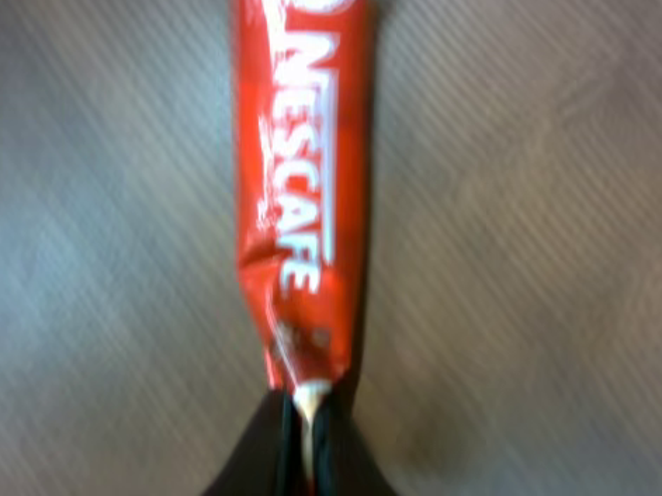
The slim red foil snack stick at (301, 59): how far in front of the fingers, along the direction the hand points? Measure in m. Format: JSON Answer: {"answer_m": 0.02}
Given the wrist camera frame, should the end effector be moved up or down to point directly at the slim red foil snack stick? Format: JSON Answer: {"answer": "up"}
